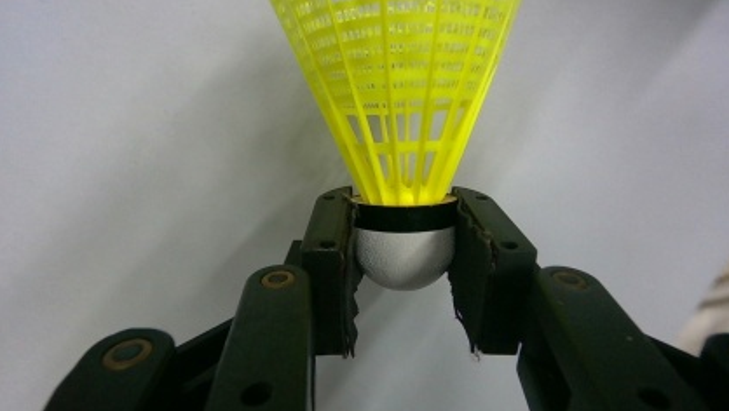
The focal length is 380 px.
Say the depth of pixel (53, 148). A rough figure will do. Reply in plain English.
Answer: The scene depth at pixel (53, 148) is 5 inches.
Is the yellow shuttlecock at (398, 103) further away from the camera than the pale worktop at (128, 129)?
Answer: no
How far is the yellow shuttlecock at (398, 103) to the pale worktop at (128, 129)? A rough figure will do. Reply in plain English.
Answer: A string stretched from the yellow shuttlecock at (398, 103) to the pale worktop at (128, 129) would measure 4 inches.
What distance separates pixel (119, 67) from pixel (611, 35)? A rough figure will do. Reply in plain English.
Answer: The direct distance between pixel (119, 67) and pixel (611, 35) works out to 7 inches.
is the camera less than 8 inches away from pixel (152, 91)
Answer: yes
